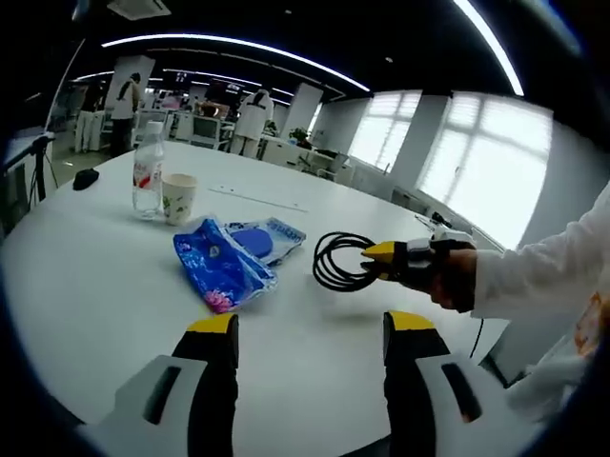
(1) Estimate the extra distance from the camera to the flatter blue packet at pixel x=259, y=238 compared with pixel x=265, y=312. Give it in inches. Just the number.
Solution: 4.9
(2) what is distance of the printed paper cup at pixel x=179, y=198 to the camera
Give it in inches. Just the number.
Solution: 11.2
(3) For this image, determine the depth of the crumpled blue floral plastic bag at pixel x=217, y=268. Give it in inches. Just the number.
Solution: 9.4
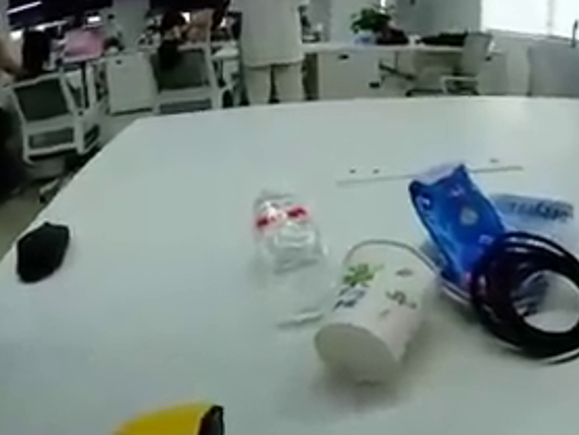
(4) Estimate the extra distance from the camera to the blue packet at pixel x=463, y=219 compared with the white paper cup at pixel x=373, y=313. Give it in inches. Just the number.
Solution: 4.3
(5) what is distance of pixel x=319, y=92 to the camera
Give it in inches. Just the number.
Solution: 126.9
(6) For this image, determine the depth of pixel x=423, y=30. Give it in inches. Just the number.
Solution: 221.3
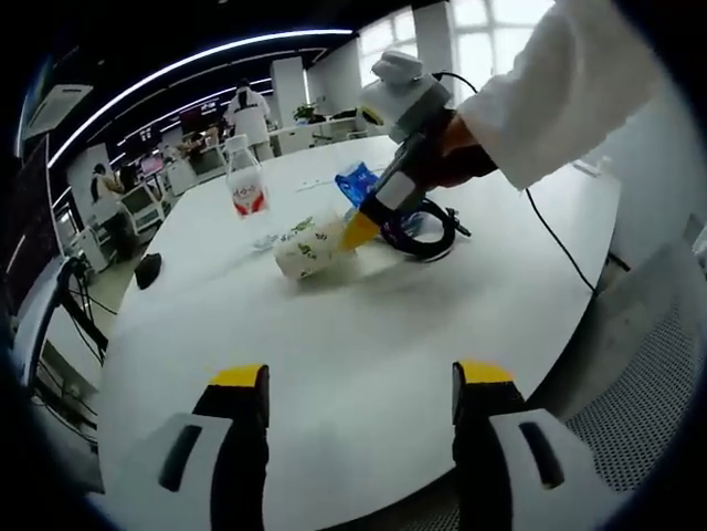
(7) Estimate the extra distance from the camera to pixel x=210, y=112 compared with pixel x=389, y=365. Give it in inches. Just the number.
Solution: 76.3
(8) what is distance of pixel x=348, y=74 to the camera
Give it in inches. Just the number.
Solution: 152.8
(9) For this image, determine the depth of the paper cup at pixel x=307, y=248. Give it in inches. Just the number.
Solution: 9.4
